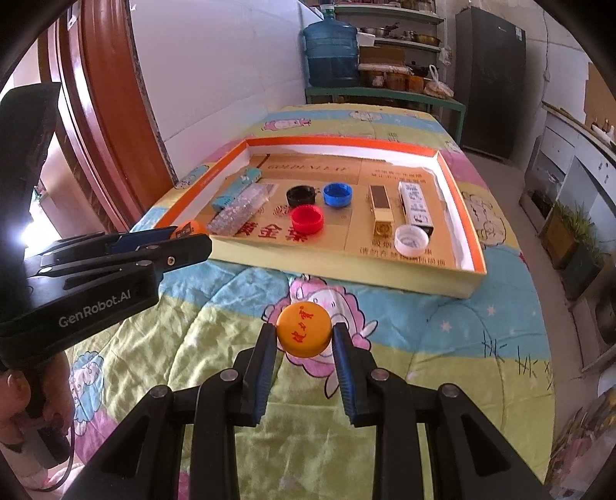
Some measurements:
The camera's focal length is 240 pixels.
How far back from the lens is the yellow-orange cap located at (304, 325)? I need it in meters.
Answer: 0.119 m
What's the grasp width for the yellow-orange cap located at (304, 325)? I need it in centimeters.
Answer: 2.8 cm
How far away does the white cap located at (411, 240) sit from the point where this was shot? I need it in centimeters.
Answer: 19.2 cm
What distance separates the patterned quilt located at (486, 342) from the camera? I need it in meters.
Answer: 0.133 m
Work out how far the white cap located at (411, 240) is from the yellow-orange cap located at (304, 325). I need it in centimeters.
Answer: 13.0 cm
